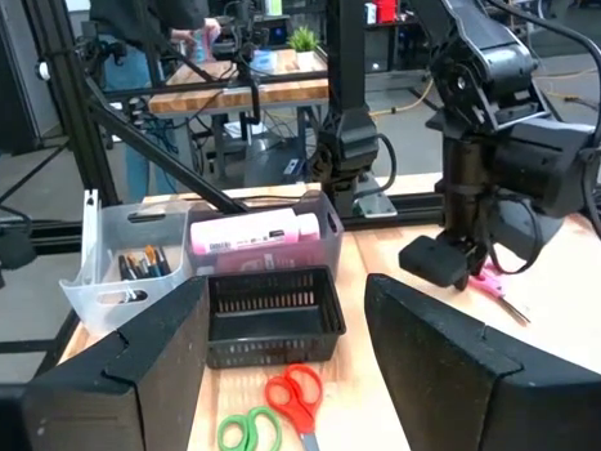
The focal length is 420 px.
Operator: How far is the scissors seen at (x=297, y=409) beyond where the jaws currently end, along the gripper axis? Roughly is fine. Don't use digits.
Robot: twenty-one centimetres
Operator: Given the gripper's current pointing direction, how far ahead of the fingertips is the black slatted basket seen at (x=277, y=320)? Roughly is fine. Don't use digits.
Robot: thirty-three centimetres
Operator: Is the scissors seen at (x=297, y=409) to the gripper's left or to its right?
Robot: right
Operator: For the gripper to line up with the black slatted basket, what vertical move in the gripper frame is needed? Roughly is fine. Don't use digits.
Robot: down twenty-two centimetres
